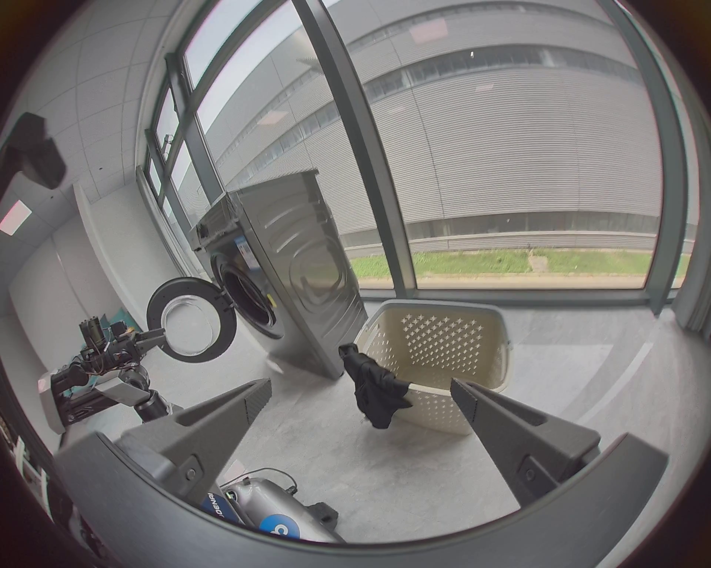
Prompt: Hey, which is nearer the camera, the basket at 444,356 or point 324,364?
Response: The basket at 444,356 sits closer.

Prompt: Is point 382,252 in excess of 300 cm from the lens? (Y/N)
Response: N.

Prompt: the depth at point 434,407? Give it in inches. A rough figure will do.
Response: It's 16 in away.

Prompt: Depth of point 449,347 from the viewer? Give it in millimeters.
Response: Looks like 587 mm.

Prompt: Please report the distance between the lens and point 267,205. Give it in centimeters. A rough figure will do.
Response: It's roughly 52 cm from the lens.

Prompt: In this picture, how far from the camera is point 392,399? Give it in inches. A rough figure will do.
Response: It's about 17 in away.

